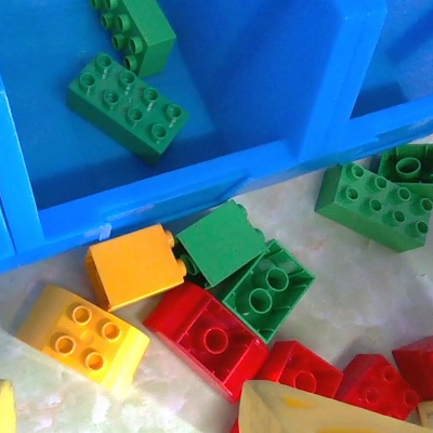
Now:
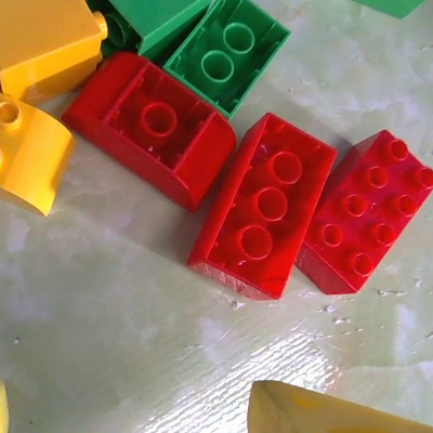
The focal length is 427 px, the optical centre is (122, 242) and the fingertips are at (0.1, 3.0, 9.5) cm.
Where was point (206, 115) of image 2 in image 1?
[249, 340]
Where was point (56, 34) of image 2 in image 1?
[152, 280]
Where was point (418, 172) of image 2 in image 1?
[403, 394]
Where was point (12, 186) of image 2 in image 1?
[107, 384]
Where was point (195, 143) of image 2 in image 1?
[240, 362]
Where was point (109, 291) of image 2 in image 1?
out of view
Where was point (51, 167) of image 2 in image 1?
[134, 366]
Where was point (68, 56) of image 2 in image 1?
[157, 291]
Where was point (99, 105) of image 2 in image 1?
[174, 326]
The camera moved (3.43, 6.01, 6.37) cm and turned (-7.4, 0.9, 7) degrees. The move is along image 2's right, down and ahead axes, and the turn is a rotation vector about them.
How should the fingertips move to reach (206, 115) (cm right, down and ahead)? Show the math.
Match in image 1: (249, 340)
Lens distortion: small
Corrected for the turn = (249, 340) rotated by (7.4, -0.9, -7) degrees = (247, 268)
Shift in y = 268 - 115 = 153 px
Pixels from centre = 268 - 242 = 26 px
Depth = (focal length · move down - pixels from centre · move ahead) / shift = (427 · 6.01 - 26 · 6.37) / 153 = (2566.27 - 165.62) / 153 = 2400.65 / 153 = 15.7 cm
Right of the camera = (x - centre x) · depth / focal length = (206 - 122) · 15.7 / 427 = 3.1 cm
Down from the camera = (y - centre y) · depth / focal length = (115 - 242) · 15.7 / 427 = -4.7 cm
From the fingertips = (right, down, depth) - fingertips = (3.1, -4.7, 15.7) - (0.1, 3.0, 9.5) = (3.0, -7.7, 6.2) cm
Would closing now pinch that exact spot? no
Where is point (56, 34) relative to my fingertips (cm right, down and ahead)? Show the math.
Match in image 1: (152, 280)
Lens distortion: small
Corrected for the turn = (152, 280) rotated by (7.4, -0.9, -7) degrees = (146, 221)
Shift in y = 221 - 34 = 187 px
Pixels from centre = 221 - 242 = -21 px
Depth = (focal length · move down - pixels from centre · move ahead) / shift = (427 · 6.01 - (-21) · 6.37) / 187 = (2566.27 - (-133.77)) / 187 = 2700.04 / 187 = 14.4 cm
Right of the camera = (x - centre x) · depth / focal length = (56 - 122) · 14.4 / 427 = -2.2 cm
Down from the camera = (y - centre y) · depth / focal length = (34 - 242) · 14.4 / 427 = -7.0 cm
From the fingertips = (right, down, depth) - fingertips = (-2.2, -7.0, 14.4) - (0.1, 3.0, 9.5) = (-2.3, -10.0, 4.9) cm
Would closing now pinch that exact spot? no
